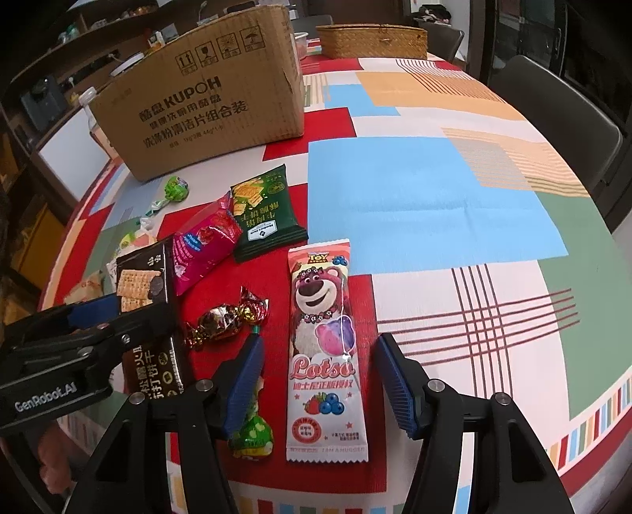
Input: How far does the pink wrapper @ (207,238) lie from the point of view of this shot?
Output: 145 millimetres.
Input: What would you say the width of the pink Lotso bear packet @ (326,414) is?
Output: 33 millimetres.
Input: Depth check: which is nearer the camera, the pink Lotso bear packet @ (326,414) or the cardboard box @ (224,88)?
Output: The pink Lotso bear packet.
